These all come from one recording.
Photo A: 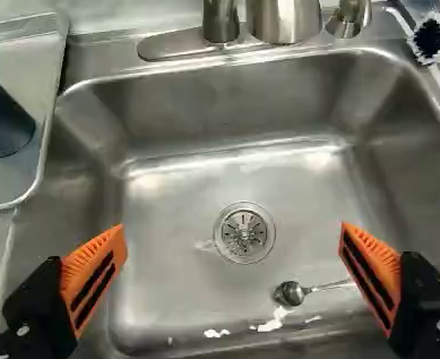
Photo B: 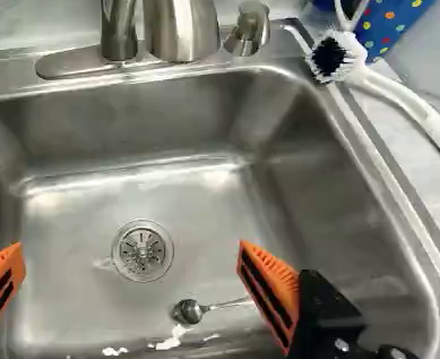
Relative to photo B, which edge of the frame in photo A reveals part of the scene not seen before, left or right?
left
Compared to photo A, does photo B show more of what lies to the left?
no
